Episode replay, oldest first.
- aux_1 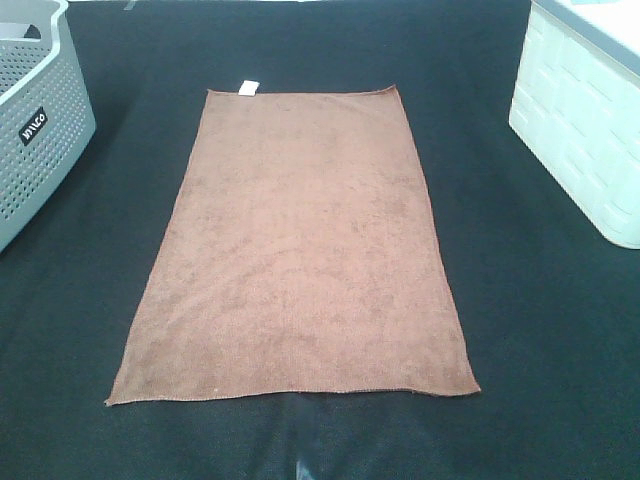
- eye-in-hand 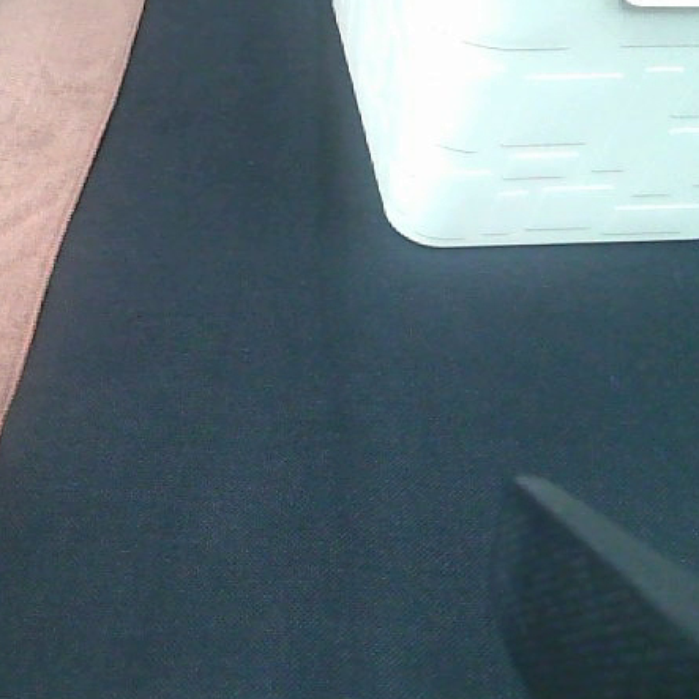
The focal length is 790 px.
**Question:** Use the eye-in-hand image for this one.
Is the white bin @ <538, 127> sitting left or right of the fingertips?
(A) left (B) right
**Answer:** (B)

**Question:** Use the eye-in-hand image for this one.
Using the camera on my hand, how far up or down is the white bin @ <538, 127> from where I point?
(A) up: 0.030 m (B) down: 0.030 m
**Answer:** (A)

